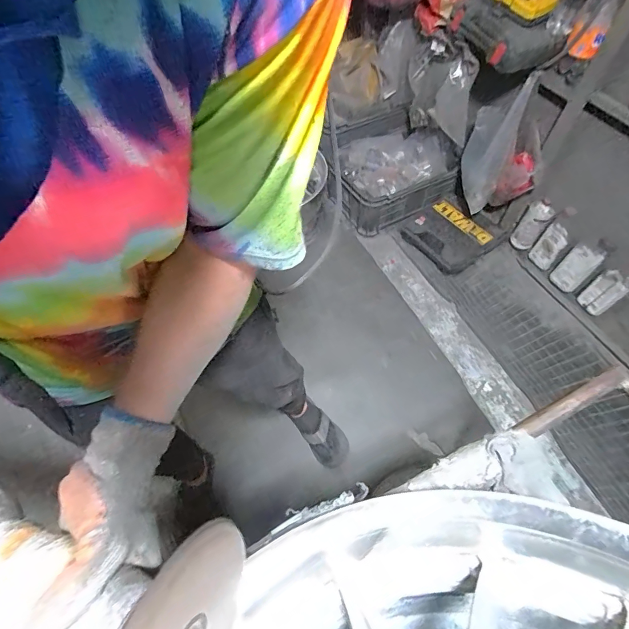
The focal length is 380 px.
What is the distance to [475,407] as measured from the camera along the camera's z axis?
1.184m

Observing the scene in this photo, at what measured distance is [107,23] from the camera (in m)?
0.149

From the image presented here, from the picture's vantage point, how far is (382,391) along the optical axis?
121.0cm

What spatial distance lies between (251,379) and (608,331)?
125.1 centimetres

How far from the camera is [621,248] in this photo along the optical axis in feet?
3.803

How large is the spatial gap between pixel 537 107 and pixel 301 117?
128.0cm

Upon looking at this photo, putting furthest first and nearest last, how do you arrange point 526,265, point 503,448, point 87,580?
point 526,265, point 503,448, point 87,580

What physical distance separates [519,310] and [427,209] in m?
0.516

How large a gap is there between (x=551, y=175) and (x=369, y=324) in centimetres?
76.4

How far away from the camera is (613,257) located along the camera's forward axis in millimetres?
1189

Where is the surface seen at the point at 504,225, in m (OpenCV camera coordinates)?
(0.724, -0.339, 1.461)

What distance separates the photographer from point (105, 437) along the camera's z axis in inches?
12.36

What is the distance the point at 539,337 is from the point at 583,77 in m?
0.769

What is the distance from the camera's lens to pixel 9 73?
143 millimetres

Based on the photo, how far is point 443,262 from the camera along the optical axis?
140.9cm

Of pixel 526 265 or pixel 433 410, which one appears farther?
pixel 526 265

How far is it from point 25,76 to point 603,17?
1.320 metres

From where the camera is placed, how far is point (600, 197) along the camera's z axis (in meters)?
1.140

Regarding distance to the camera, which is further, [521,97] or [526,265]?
[526,265]

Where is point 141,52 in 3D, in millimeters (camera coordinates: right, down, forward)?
(-74, -112, 164)

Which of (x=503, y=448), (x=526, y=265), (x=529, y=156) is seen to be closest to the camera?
(x=503, y=448)

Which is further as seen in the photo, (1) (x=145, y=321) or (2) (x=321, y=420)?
(2) (x=321, y=420)

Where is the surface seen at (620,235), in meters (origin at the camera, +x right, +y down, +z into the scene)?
(0.909, -0.235, 1.137)
